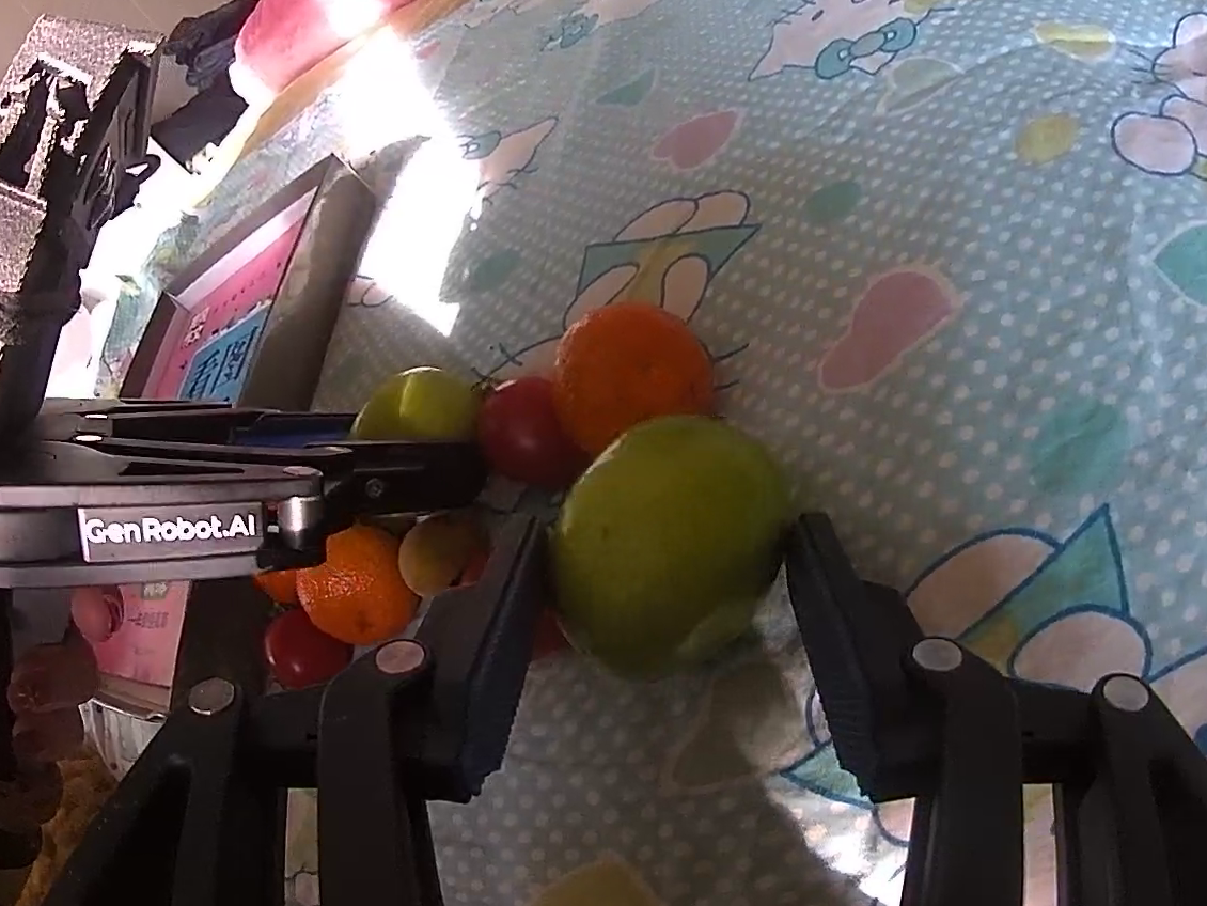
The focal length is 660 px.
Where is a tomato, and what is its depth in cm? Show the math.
Position in the image: (520, 435)
Edges: (502, 385), (550, 489)
Size in pixels = sqrt((550 - 502)^2 + (489 - 385)^2) = 115 px
Actual size: about 3.2 cm
Depth = focal length * actual size / size in pixels = 660 * 3.2 / 115 = 18.4 cm
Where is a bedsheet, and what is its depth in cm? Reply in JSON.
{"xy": [1072, 174], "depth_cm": 14.4}
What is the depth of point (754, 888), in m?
0.10
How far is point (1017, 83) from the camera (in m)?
0.17
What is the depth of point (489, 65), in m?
0.38
